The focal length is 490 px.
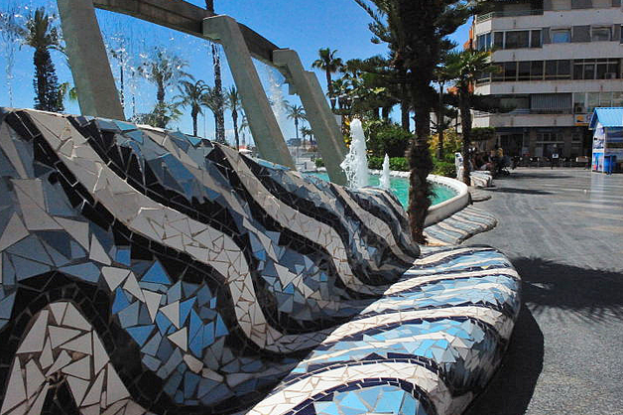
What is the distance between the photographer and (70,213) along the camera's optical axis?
1.64m

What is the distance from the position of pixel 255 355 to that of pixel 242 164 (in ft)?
3.19

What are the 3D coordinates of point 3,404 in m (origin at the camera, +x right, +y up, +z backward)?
(-0.82, -0.53, -1.35)

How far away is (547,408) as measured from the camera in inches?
97.2

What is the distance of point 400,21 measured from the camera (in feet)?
21.3

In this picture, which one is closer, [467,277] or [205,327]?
[205,327]

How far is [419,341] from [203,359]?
937 mm

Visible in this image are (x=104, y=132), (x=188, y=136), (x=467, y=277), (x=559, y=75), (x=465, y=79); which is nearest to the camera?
(x=104, y=132)

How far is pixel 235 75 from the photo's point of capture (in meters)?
11.1

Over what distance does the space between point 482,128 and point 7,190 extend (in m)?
38.0

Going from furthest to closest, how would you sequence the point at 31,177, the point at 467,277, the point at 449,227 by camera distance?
the point at 449,227, the point at 467,277, the point at 31,177

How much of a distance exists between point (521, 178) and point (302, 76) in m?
15.1

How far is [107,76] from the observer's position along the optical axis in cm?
773

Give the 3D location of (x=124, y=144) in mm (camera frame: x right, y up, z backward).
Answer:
(-735, 248, -1949)

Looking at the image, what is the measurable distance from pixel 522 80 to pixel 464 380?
46116mm

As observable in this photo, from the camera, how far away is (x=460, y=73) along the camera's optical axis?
69.7ft

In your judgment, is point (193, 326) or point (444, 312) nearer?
point (193, 326)

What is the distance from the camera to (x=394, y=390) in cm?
175

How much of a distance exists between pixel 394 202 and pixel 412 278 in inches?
44.2

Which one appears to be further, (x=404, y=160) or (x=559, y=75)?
(x=559, y=75)

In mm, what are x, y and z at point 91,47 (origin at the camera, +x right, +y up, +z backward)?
(-3406, 2486, -7668)

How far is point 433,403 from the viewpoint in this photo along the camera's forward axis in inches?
71.8

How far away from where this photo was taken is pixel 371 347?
7.16 feet
